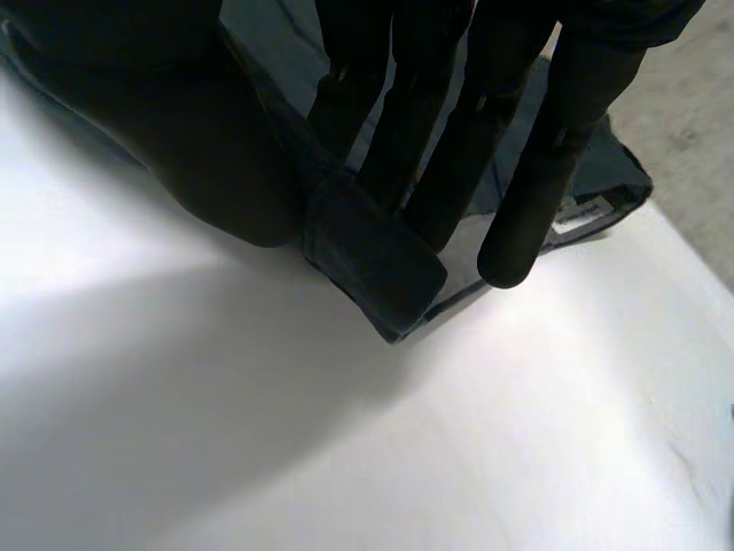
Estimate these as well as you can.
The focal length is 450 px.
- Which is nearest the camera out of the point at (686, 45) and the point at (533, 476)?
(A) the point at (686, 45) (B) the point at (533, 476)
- (B)
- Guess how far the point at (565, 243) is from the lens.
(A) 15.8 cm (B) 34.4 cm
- (B)
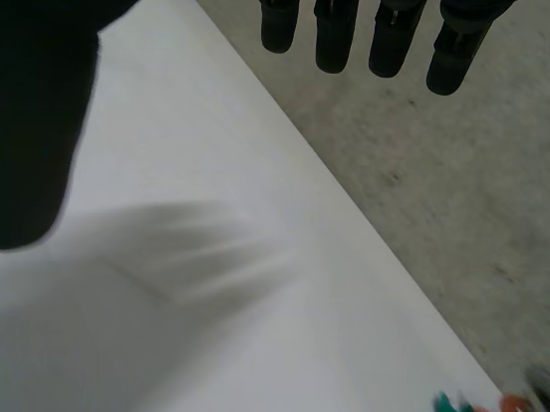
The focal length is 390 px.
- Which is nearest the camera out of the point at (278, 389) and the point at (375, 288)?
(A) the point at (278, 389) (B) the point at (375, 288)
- (A)
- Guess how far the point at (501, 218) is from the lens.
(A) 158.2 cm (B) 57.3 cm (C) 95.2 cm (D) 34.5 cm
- (B)
